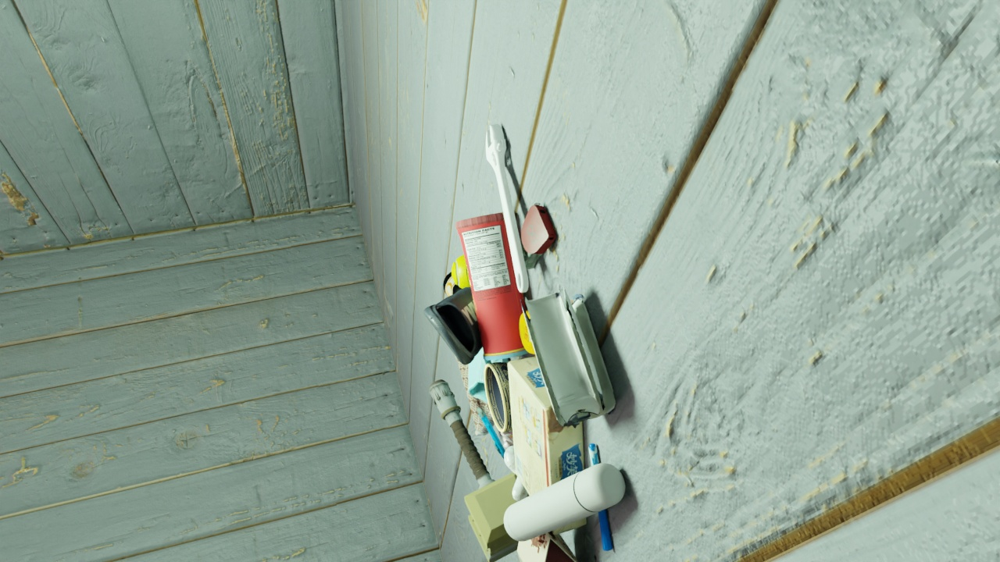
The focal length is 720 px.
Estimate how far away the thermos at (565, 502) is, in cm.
91.5
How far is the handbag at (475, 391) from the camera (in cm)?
142.2
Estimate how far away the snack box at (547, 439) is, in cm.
103.5
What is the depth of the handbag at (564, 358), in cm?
87.9
